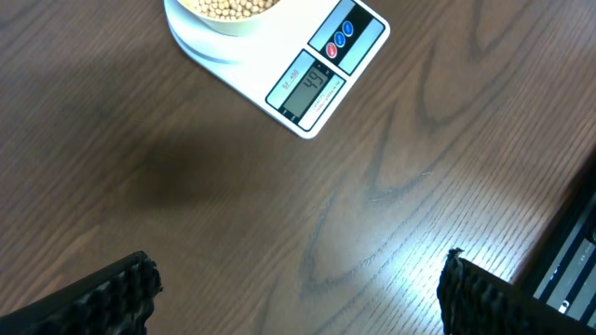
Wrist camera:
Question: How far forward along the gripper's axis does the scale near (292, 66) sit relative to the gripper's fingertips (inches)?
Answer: 9.8 inches

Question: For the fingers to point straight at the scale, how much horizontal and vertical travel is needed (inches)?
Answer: Left by 0.3 inches / up by 1.2 inches

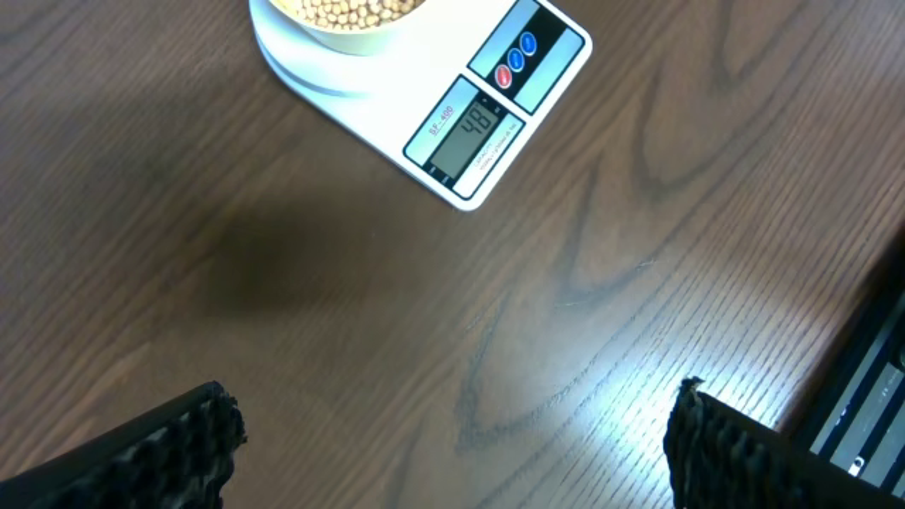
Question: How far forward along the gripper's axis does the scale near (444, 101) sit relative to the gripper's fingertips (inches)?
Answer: 9.8 inches

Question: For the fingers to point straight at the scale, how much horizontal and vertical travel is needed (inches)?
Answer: Left by 0.3 inches / up by 1.2 inches

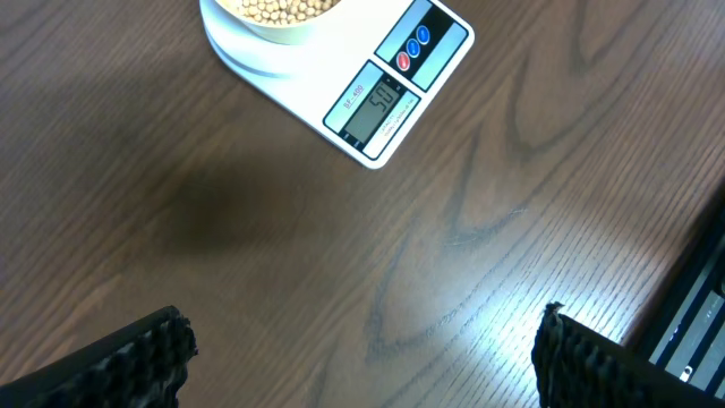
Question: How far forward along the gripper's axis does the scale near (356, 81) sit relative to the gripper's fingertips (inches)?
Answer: 9.8 inches

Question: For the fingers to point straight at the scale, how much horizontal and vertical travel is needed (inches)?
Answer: Left by 0.3 inches / up by 1.2 inches

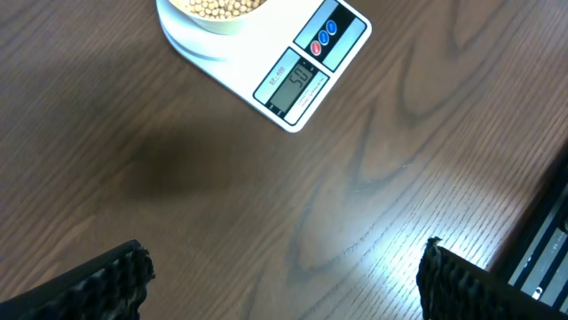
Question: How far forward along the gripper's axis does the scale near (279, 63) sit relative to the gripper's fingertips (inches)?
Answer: 9.8 inches

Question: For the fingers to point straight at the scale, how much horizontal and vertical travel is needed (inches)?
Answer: Left by 0.3 inches / up by 1.2 inches

